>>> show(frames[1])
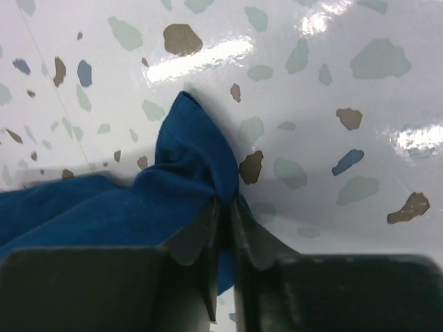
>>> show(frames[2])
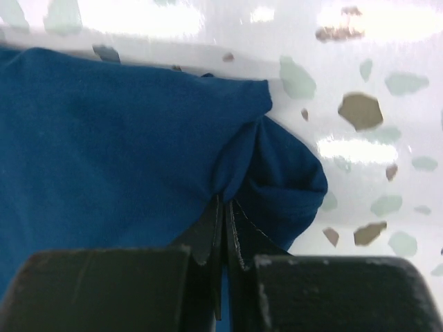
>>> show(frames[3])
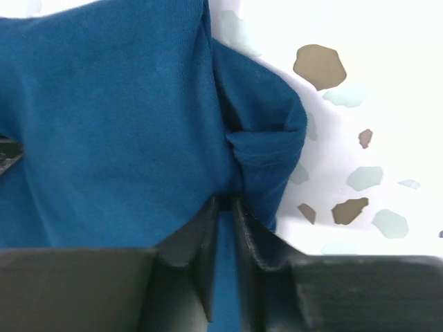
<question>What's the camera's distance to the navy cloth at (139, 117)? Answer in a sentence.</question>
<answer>I'd estimate 0.131 meters.</answer>
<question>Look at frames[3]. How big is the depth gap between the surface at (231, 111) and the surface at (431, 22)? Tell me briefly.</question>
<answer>Close to 0.031 meters.</answer>
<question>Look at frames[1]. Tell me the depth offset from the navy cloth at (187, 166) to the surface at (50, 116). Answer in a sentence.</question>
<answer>The gap is 0.039 meters.</answer>
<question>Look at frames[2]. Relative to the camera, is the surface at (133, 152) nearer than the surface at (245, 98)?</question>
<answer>no</answer>
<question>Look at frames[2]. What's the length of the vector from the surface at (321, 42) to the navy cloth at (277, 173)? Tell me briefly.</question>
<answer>0.062 meters</answer>
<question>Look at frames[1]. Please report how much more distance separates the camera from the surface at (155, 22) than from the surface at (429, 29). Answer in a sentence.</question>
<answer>I'd say 0.038 meters.</answer>
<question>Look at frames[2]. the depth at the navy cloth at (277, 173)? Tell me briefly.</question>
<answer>Maybe 0.136 meters.</answer>
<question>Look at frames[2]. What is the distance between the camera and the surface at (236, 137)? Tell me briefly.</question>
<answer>Roughly 0.130 meters from the viewpoint.</answer>
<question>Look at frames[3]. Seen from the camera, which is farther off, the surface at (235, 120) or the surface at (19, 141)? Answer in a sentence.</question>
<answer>The surface at (19, 141) lies farther out.</answer>
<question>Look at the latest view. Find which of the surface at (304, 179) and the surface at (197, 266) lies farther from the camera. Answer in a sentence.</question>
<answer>The surface at (304, 179) lies farther out.</answer>
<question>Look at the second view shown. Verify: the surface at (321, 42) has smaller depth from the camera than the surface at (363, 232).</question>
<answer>yes</answer>
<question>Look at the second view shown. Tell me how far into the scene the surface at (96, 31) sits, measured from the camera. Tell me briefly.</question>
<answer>About 0.132 meters.</answer>
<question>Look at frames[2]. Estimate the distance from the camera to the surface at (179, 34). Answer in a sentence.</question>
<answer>It's 0.126 meters away.</answer>
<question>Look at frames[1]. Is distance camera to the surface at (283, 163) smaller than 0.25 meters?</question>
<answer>yes</answer>
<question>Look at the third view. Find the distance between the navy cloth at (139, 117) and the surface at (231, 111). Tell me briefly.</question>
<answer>Just about 0.045 meters.</answer>
